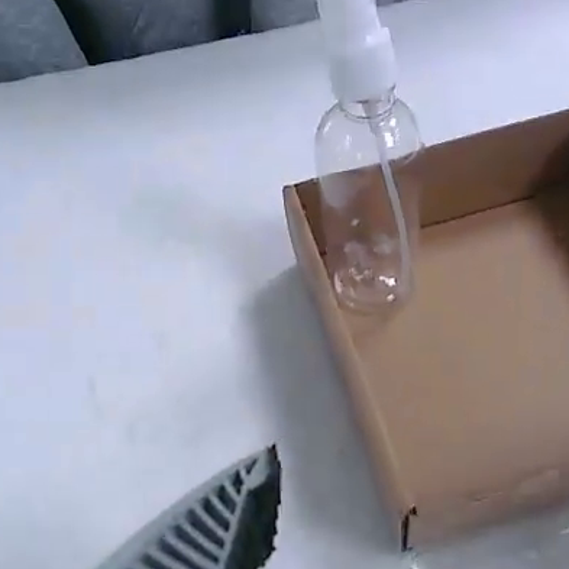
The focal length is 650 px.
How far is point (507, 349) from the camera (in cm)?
28.9
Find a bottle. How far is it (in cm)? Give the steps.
Position in the image: (367, 141)
Endpoints: (316, 146), (422, 146)
Size in pixels = 422 - 316 = 106 px
Real size ≈ 4.2 cm
Depth = focal length · real size / size in pixels = 650 · 4.2 / 106 = 25.8 cm
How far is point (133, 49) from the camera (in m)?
0.444
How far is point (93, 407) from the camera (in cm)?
29.1
